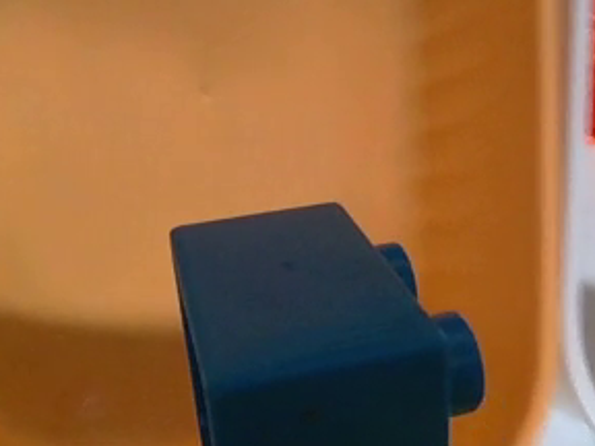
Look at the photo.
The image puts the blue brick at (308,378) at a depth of 6.4 cm.
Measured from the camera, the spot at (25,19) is 23.0 cm away.
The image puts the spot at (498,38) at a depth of 22.9 cm.
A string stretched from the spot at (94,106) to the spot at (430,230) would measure 11.1 cm.
